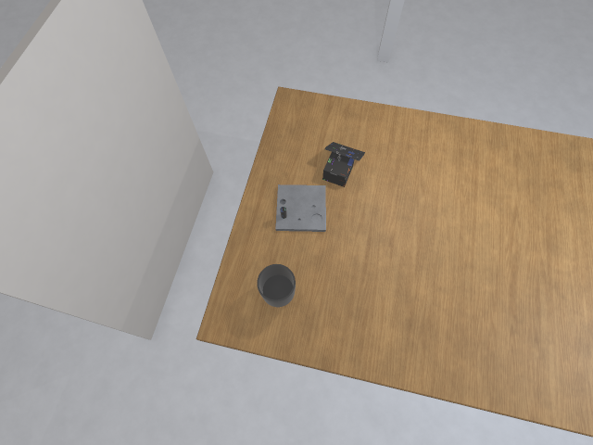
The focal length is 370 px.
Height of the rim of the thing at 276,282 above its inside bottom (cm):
6.6 centimeters
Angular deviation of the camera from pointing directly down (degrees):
24°
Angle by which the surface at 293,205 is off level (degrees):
0°
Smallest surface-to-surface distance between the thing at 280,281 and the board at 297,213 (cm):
11.0 centimeters
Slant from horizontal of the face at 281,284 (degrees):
0°
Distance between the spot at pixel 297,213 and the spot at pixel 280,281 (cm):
17.6 centimeters
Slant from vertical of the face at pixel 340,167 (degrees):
90°
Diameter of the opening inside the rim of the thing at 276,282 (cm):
7.5 centimeters
